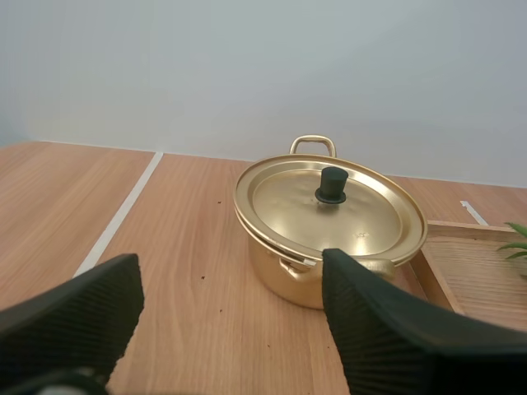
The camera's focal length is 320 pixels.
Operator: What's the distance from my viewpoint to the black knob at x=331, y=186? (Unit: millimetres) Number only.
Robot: 269
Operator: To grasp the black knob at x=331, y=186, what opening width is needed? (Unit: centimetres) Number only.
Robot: 2.1
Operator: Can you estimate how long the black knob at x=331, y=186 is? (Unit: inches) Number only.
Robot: 1.3
